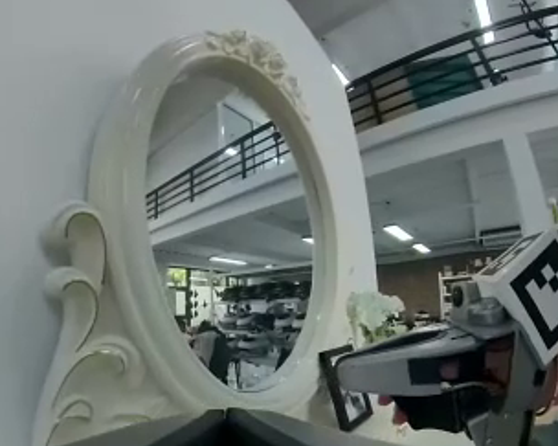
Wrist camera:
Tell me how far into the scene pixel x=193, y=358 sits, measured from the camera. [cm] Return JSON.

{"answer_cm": 28}

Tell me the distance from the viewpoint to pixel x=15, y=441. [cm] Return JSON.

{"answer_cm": 14}

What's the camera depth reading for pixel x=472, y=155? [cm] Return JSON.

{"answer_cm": 266}

